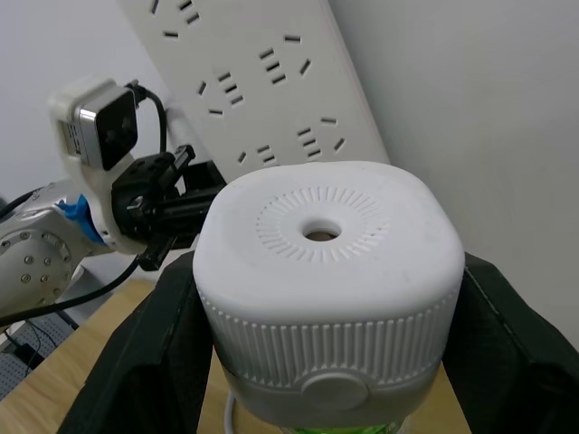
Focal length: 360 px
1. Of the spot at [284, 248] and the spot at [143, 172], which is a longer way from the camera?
the spot at [143, 172]
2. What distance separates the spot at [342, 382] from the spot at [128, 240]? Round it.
19cm
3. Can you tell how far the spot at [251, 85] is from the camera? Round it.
17cm
